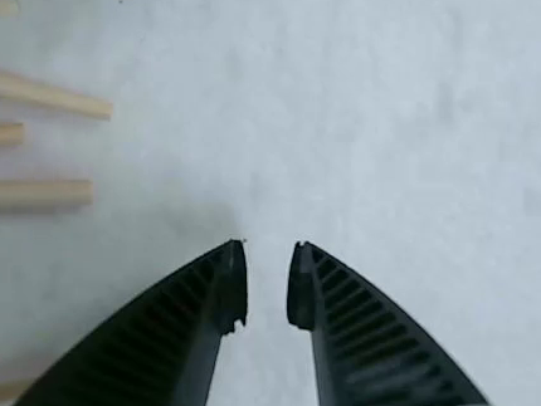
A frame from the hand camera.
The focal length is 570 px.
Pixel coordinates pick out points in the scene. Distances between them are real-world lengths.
Point x=237, y=130 and point x=233, y=180 sit about 0.015 m from each other.
Point x=39, y=1 and point x=238, y=209 sit about 0.076 m from each other.
Point x=472, y=259 and point x=493, y=328 sit about 0.026 m from each other.
The z-distance from the camera to point x=355, y=179 is 0.176 m.
Relative to the camera, point x=493, y=328 sits at a depth of 0.196 m.
